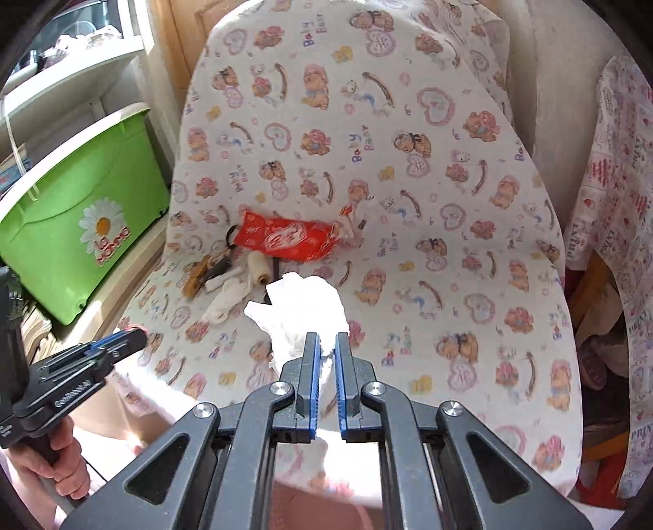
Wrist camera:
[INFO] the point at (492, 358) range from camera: 166 mm
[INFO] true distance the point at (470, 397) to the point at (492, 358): 40 mm
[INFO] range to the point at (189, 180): 280 mm
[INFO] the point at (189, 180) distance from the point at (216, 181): 39 mm
